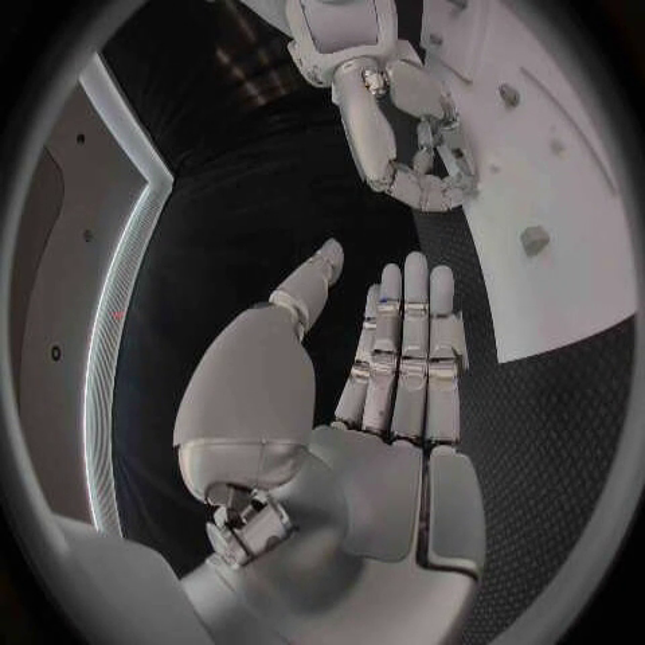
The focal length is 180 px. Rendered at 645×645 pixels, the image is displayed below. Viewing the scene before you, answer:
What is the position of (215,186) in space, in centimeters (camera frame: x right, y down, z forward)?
(-78.4, -78.4, 103.1)

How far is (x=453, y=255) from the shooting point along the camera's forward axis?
241 millimetres

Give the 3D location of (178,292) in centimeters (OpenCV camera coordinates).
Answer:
(-83.6, -13.9, 83.4)

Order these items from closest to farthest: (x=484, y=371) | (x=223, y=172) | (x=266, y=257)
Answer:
(x=484, y=371) → (x=266, y=257) → (x=223, y=172)

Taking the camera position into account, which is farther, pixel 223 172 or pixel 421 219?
pixel 223 172

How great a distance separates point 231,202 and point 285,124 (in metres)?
0.696

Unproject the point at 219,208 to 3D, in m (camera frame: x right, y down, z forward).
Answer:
(-0.662, -0.572, 0.951)

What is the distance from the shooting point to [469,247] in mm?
195

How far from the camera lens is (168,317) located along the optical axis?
79.6 cm

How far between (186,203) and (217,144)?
485 millimetres

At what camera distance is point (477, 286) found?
0.186 metres

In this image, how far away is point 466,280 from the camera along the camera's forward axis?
0.687 feet

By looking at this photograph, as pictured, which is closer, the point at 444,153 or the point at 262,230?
the point at 444,153

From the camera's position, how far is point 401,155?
409 mm

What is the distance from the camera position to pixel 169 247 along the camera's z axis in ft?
3.133

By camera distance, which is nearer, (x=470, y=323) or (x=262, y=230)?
(x=470, y=323)

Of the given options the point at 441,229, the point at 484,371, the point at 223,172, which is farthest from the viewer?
the point at 223,172

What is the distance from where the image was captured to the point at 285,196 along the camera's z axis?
864 mm

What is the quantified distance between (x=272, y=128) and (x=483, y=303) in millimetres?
1629

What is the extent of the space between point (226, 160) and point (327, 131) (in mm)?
805

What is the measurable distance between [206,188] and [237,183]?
311 mm

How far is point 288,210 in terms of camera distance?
83.2cm

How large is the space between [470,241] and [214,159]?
71.92 inches
